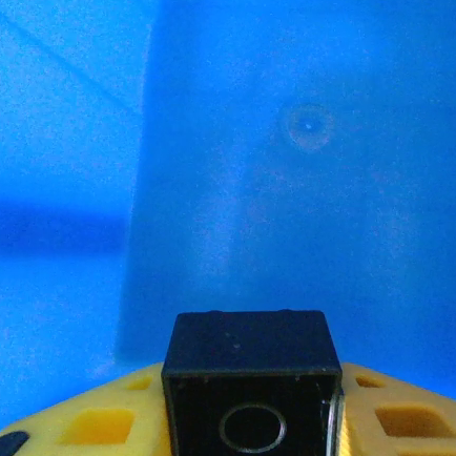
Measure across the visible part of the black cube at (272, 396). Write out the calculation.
Physical size ≈ 3.1 cm
Edge pixels: (165, 396), (340, 396)
Size in pixels = 340 - 165 = 175 px
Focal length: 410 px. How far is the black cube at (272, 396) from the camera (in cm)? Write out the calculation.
Distance = focal length * physical size / size in pixels = 410 * 3.1 / 175 = 7.3 cm
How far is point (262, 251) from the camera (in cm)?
14.7
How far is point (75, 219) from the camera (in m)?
0.124
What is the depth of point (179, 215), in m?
0.152
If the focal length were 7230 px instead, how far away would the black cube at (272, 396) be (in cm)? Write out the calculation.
Distance = focal length * physical size / size in pixels = 7230 * 3.1 / 175 = 128.1 cm
